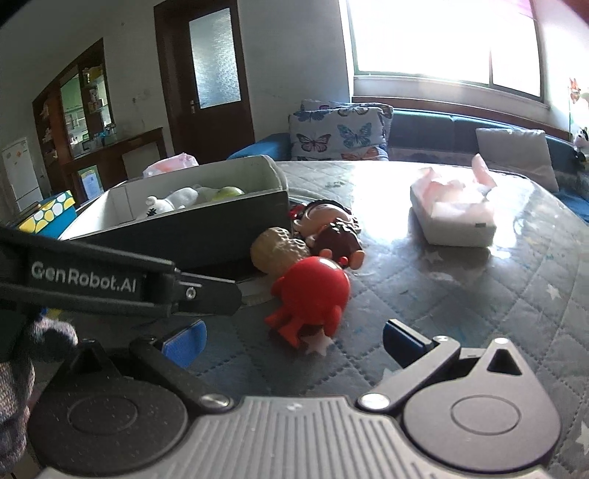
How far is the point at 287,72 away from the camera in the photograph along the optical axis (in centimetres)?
173.0

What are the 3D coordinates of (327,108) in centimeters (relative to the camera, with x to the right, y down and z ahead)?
(22.6, -98.9, 165.0)

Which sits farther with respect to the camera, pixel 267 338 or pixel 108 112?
pixel 108 112

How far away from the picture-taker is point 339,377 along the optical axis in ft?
0.54

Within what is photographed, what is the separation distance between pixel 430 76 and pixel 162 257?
9.274 feet

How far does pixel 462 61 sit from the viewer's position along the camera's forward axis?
1.77 m

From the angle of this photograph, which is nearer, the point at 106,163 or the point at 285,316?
the point at 285,316

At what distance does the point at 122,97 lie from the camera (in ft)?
6.92

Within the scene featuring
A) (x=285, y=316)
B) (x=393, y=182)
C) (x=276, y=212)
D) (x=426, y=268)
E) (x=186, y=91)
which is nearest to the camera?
(x=285, y=316)

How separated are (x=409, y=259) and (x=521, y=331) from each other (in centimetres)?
13.6

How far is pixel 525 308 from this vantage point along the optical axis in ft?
0.58

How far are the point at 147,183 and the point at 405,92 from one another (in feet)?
8.06

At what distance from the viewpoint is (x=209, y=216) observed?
0.26 metres

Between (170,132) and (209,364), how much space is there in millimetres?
2656

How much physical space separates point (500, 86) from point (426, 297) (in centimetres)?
296.4

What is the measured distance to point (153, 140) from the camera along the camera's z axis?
2.23 metres

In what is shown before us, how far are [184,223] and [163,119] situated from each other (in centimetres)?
257.7

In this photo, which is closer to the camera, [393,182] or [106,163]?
[393,182]

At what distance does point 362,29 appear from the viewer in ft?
6.31

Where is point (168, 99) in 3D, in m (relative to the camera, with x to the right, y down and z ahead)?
(-1.173, -1.451, 2.065)

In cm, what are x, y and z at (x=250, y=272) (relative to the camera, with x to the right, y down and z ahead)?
(-4.5, 1.8, 27.6)

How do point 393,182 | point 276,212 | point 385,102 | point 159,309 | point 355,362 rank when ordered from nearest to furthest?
point 159,309
point 355,362
point 276,212
point 393,182
point 385,102

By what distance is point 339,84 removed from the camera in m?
1.71
